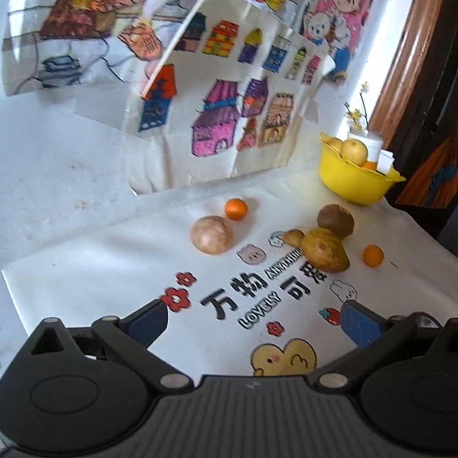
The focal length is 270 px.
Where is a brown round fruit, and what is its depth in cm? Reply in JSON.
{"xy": [335, 220], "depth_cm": 41.8}
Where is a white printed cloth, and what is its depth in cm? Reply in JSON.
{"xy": [106, 276], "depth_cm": 25.0}
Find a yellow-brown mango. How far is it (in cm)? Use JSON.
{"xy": [325, 249], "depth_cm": 33.7}
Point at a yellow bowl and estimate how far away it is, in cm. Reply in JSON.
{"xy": [355, 181], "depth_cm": 51.9}
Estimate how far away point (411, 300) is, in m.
0.37
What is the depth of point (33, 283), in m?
0.20
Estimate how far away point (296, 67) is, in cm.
39.0
